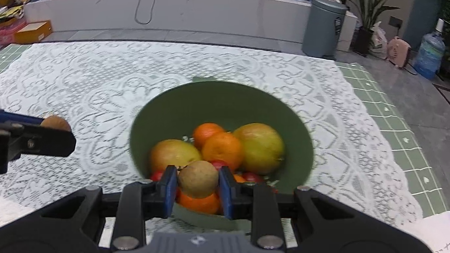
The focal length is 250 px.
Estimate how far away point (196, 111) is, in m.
0.341
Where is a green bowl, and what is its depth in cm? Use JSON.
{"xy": [230, 104], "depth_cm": 33.8}
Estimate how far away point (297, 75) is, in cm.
52.5
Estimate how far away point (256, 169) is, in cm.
27.9
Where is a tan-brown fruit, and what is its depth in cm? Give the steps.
Pixel: (199, 176)
Opposite edges: (181, 188), (217, 170)
Size in the image = sqrt((217 - 181)^2 + (188 - 170)^2) = 40 px
Real size ≈ 2.4 cm
Depth = focal length * real size / size in the image = 250 * 2.4 / 40 = 15.0 cm
